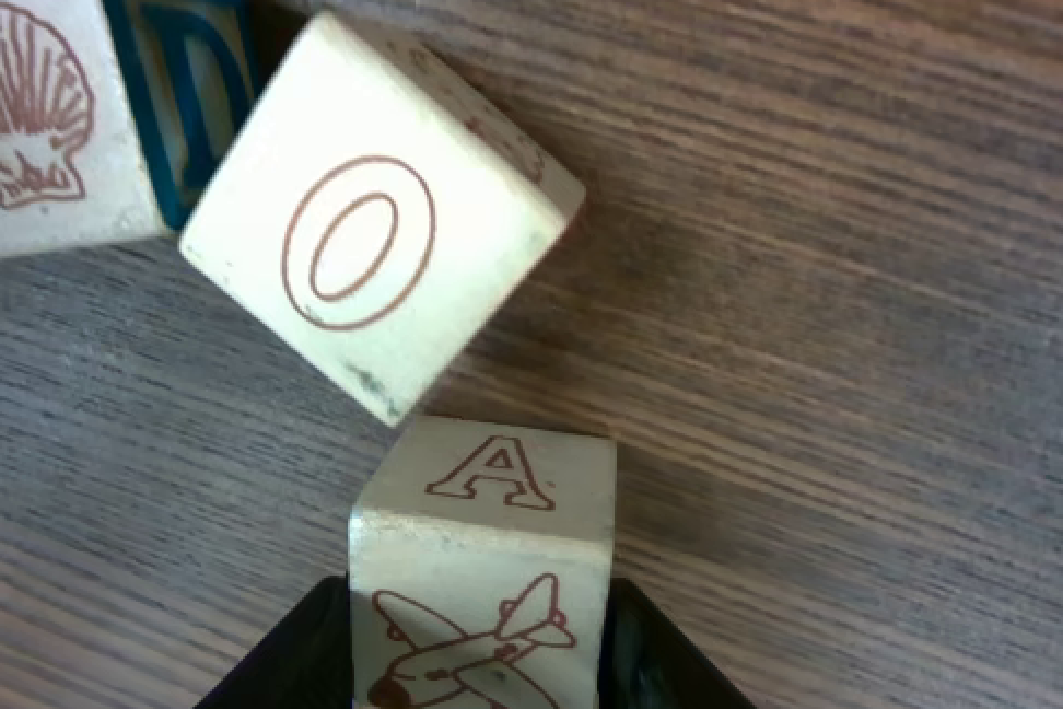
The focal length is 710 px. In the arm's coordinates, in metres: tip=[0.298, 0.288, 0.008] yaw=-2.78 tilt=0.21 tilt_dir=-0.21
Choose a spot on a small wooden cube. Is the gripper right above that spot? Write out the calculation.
Small wooden cube: at (64, 68)
Where the gripper would land: (477, 610)
Offset right in the picture ≈ -0.040 m
Offset up in the picture ≈ 0.067 m
Picture right, in the arm's axes = (cos(yaw), sin(yaw)) = (cos(-2.78), sin(-2.78)) = (-0.935, -0.354)
Picture up, in the arm's axes = (-sin(yaw), cos(yaw)) = (0.354, -0.935)
Move = offset right · picture right + offset up · picture up = -0.040 · (-0.935, -0.354) + 0.067 · (0.354, -0.935) = (0.061, -0.048) m
New position = tip + move = (0.298, 0.288) + (0.061, -0.048) = (0.359, 0.240) m
Length of the move = √(0.061² + (-0.048)²) = 0.078 m
Lined up (within 0.02 m)? 0.078 ≥ 0.02, so no
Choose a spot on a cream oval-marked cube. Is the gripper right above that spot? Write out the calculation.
Cream oval-marked cube: at (386, 208)
Where the gripper would land: (477, 610)
Offset right in the picture ≈ -0.006 m
Offset up in the picture ≈ 0.055 m
Picture right, in the arm's axes = (cos(yaw), sin(yaw)) = (cos(-2.78), sin(-2.78)) = (-0.935, -0.354)
Picture up, in the arm's axes = (-sin(yaw), cos(yaw)) = (0.354, -0.935)
Move = offset right · picture right + offset up · picture up = -0.006 · (-0.935, -0.354) + 0.055 · (0.354, -0.935) = (0.025, -0.049) m
New position = tip + move = (0.298, 0.288) + (0.025, -0.049) = (0.323, 0.239) m
Length of the move = √(0.025² + (-0.049)²) = 0.055 m
Lined up (within 0.02 m)? 0.055 ≥ 0.02, so no
